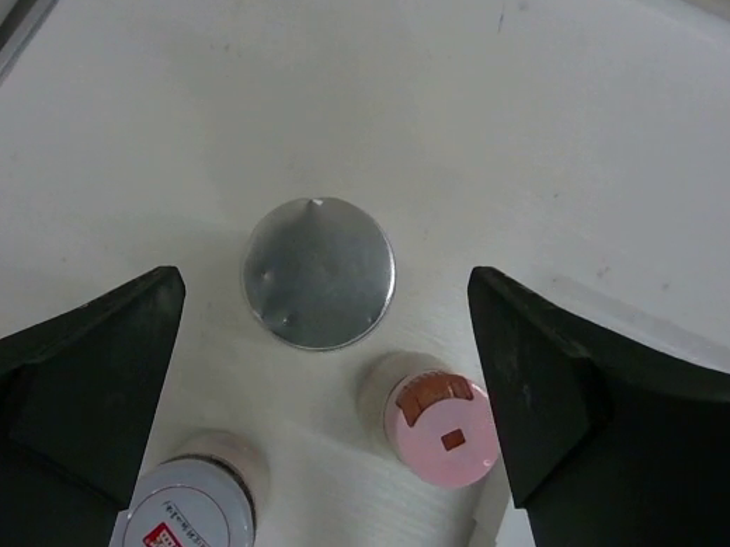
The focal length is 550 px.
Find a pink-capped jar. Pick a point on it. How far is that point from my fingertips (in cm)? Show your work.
Where the fingertips would meet: pixel (323, 280), depth: about 14.9 cm
Pink-capped jar: pixel (427, 414), depth: about 23.2 cm
Forward = object depth - fingertip depth = 23.2 - 14.9 = 8.3 cm
Right of the fingertips: about 4.2 cm
Down from the fingertips: about 6.6 cm
Total distance = sqrt(forward^2 + right^2 + down^2) = sqrt(8.3^2 + 4.2^2 + 6.6^2) = 11.4 cm
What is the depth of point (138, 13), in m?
0.388
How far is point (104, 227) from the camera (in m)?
0.351
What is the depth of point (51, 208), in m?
0.352
